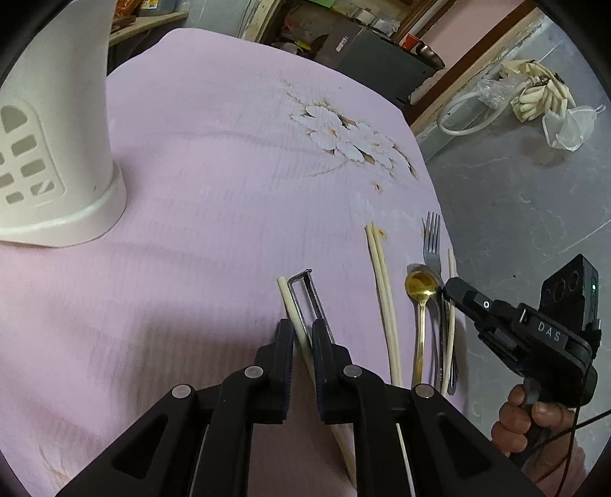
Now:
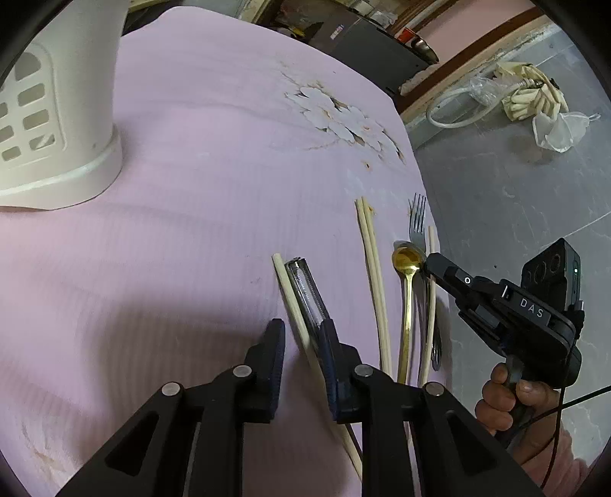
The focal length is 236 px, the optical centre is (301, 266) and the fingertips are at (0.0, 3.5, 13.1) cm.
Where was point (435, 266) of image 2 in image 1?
[454, 291]
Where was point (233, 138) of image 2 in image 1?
[236, 169]
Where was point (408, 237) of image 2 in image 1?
[421, 259]
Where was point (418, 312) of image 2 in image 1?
[433, 338]
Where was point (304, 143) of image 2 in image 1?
[310, 169]
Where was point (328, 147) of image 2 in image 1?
[335, 170]
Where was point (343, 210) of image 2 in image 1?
[352, 238]
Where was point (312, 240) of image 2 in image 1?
[319, 274]
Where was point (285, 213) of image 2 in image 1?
[291, 247]
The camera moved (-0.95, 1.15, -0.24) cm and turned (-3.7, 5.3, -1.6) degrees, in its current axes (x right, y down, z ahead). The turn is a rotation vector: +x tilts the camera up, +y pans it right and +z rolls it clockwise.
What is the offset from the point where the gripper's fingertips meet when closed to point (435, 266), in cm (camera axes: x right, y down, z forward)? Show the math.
In image 1: (454, 291)
Lens distortion: too large to triangulate
Estimated depth ≈ 16.7 cm
Right of the camera ≈ 10.7 cm
Down from the camera ≈ 0.0 cm
Offset = (right, down, depth) - fingertips = (10.7, 0.0, 16.7) - (0.0, 3.5, 13.1) = (10.7, -3.5, 3.6) cm
Between the fingers? no
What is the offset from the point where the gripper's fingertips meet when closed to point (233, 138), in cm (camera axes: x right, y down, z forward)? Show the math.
In image 1: (236, 169)
Lens distortion: too large to triangulate
Estimated depth ≈ 14.6 cm
Right of the camera ≈ -4.9 cm
Down from the camera ≈ -9.1 cm
Offset = (right, down, depth) - fingertips = (-4.9, -9.1, 14.6) - (0.0, 3.5, 13.1) = (-4.9, -12.6, 1.5) cm
Between the fingers? no
